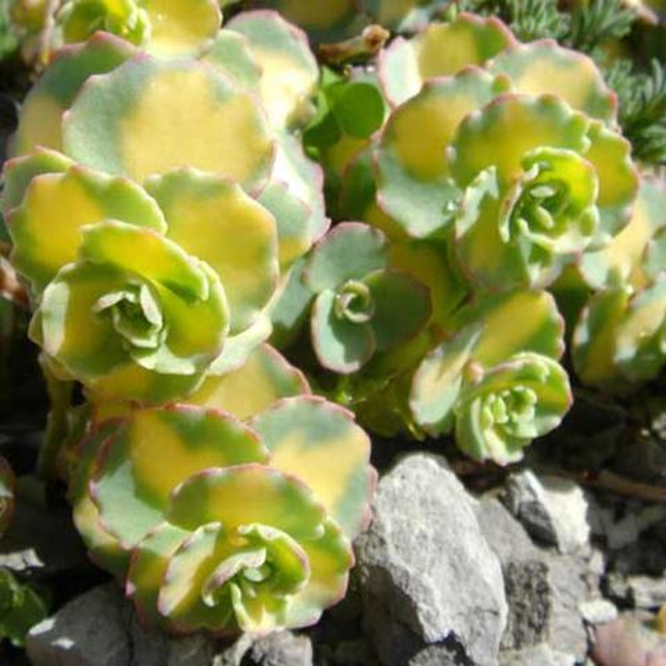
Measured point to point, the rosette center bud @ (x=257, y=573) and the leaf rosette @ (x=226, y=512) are 1 cm apart.
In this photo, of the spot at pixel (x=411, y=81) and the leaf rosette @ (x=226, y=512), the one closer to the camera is the leaf rosette @ (x=226, y=512).
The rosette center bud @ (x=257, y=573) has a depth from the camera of 26 cm.
